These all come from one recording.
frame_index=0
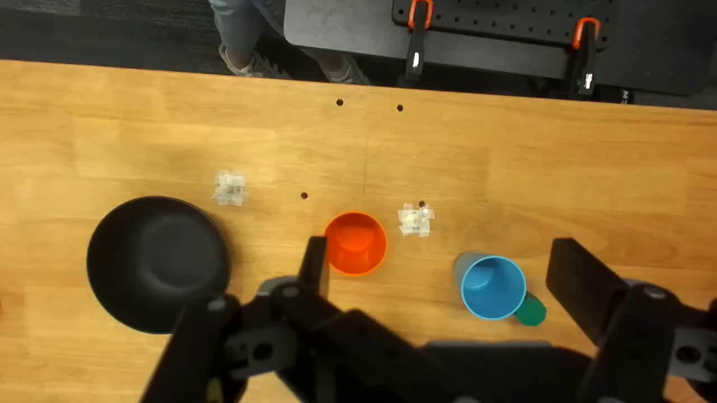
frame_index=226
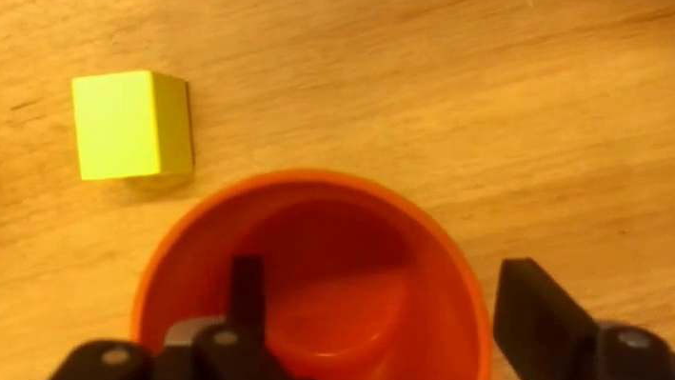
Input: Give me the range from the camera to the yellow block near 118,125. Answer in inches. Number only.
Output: 8.8
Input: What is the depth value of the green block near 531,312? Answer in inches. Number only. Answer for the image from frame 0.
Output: 21.1
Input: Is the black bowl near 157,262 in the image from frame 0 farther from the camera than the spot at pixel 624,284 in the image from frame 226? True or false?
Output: true
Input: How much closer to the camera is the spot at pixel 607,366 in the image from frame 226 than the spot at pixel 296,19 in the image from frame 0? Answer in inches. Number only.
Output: 18.1
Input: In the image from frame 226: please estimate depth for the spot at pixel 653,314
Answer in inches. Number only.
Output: 9.9
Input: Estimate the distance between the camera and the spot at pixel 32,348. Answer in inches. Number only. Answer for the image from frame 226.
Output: 10.2
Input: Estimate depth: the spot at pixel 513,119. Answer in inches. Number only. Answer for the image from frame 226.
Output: 9.9
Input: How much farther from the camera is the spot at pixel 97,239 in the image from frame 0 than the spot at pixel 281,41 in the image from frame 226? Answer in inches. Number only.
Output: 9.5
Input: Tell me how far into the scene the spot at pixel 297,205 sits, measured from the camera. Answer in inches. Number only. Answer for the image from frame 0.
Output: 21.9
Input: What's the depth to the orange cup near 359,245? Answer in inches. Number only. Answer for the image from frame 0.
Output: 22.1
